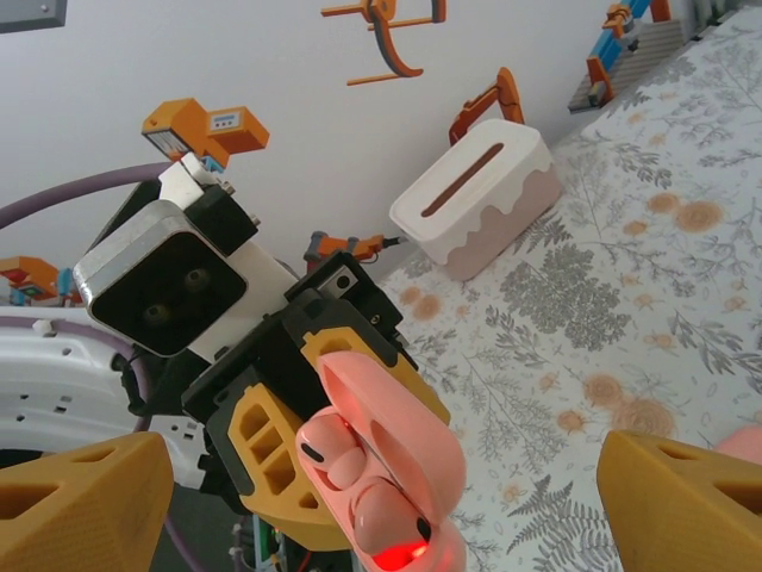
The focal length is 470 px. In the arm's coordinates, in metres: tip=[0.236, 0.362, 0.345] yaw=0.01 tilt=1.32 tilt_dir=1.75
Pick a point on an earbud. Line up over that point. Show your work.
Earbud: pixel (326, 441)
Spot straight below the gripper: (423, 484)
Error right in the image ≈ -0.032 m
Error up in the image ≈ 0.021 m
Image right, in the arm's axes = (cos(yaw), sin(yaw)) = (cos(0.01), sin(0.01)) = (1.000, 0.010)
Image up, in the arm's axes = (-sin(yaw), cos(yaw)) = (-0.010, 1.000)
Move = error right × image right + error up × image up = -0.032 × (1.000, 0.010) + 0.021 × (-0.010, 1.000) = (-0.032, 0.021) m
New position = tip + move = (0.236, 0.362) + (-0.032, 0.021) = (0.204, 0.383) m
Length of the move = √((-0.032)² + 0.021²) = 0.038 m
Lined up before moving (within 0.02 m)? 0.038 ≥ 0.02, so no
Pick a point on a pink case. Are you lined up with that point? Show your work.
Pink case: pixel (422, 453)
Spot straight below the gripper: (423, 484)
Error right in the image ≈ 0.002 m
Error up in the image ≈ 0.006 m
Image right, in the arm's axes = (cos(yaw), sin(yaw)) = (cos(0.01), sin(0.01)) = (1.000, 0.010)
Image up, in the arm's axes = (-sin(yaw), cos(yaw)) = (-0.010, 1.000)
Move = error right × image right + error up × image up = 0.002 × (1.000, 0.010) + 0.006 × (-0.010, 1.000) = (0.002, 0.006) m
New position = tip + move = (0.236, 0.362) + (0.002, 0.006) = (0.238, 0.368) m
Length of the move = √(0.002² + 0.006²) = 0.006 m
Lined up (within 0.02 m)? 0.006 < 0.02, so yes
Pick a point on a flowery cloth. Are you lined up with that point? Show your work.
Flowery cloth: pixel (617, 318)
Spot straight below the gripper: (423, 484)
Error right in the image ≈ 0.057 m
Error up in the image ≈ 0.255 m
Image right, in the arm's axes = (cos(yaw), sin(yaw)) = (cos(0.01), sin(0.01)) = (1.000, 0.010)
Image up, in the arm's axes = (-sin(yaw), cos(yaw)) = (-0.010, 1.000)
Move = error right × image right + error up × image up = 0.057 × (1.000, 0.010) + 0.255 × (-0.010, 1.000) = (0.054, 0.256) m
New position = tip + move = (0.236, 0.362) + (0.054, 0.256) = (0.290, 0.618) m
Length of the move = √(0.054² + 0.256²) = 0.262 m
Lined up (within 0.02 m)? 0.262 ≥ 0.02, so no
